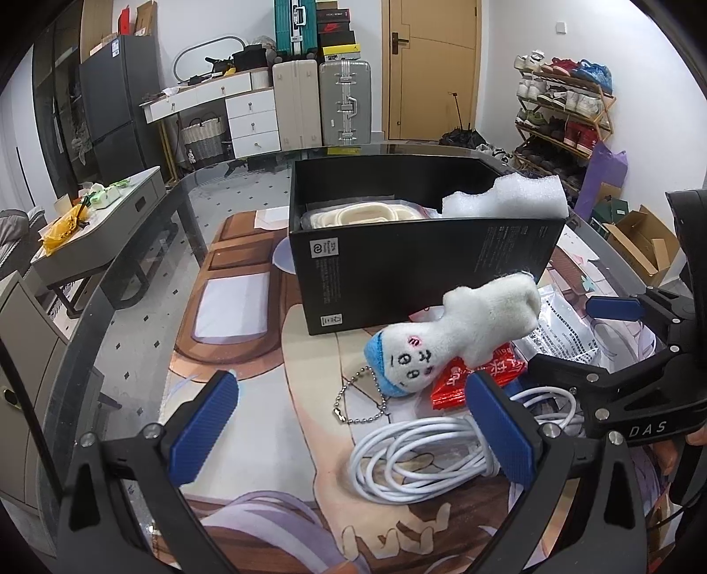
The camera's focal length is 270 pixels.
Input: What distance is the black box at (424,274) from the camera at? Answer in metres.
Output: It's about 0.148 metres away.
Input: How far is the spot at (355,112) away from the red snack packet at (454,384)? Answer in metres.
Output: They're about 1.928 metres apart.
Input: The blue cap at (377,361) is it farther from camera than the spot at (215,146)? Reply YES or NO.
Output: NO.
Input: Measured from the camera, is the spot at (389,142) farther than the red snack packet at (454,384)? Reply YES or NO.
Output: YES.
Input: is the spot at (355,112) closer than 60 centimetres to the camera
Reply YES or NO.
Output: NO.
